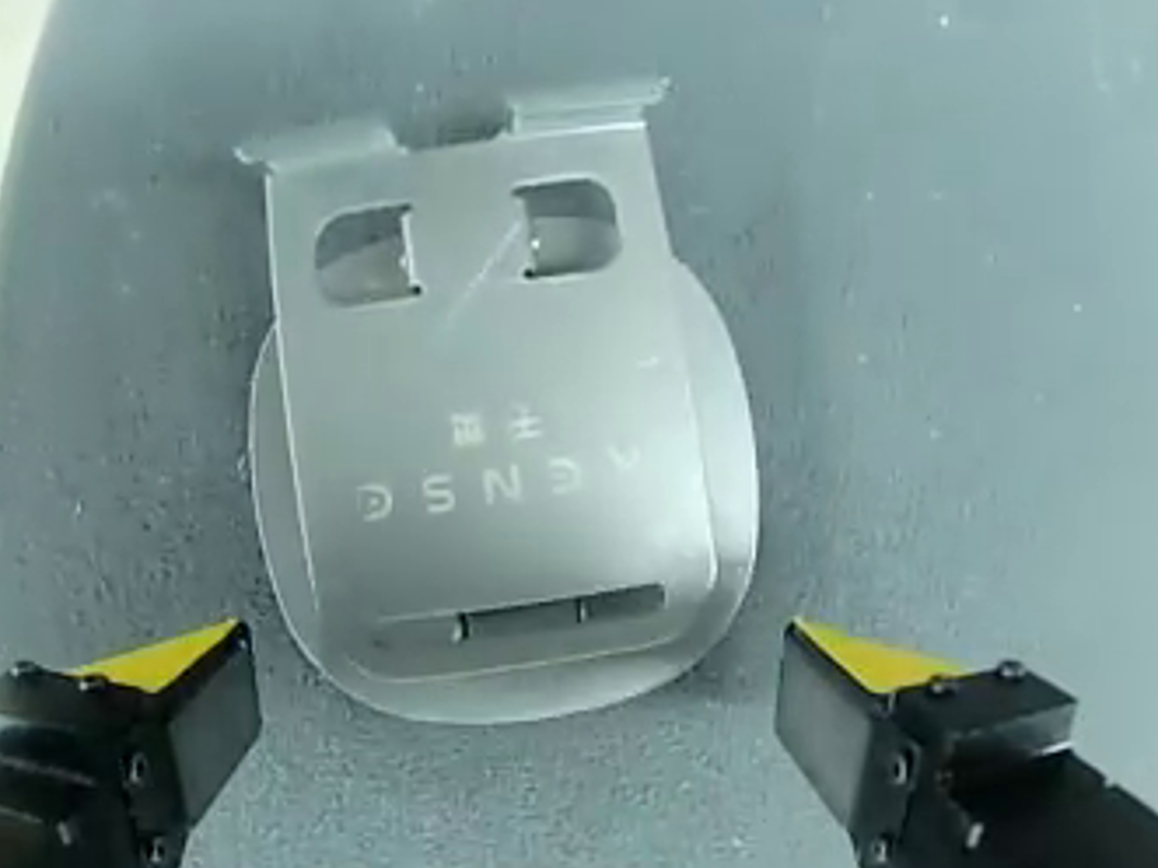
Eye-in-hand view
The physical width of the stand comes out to 3.4 inches.
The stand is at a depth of 4.1 inches.
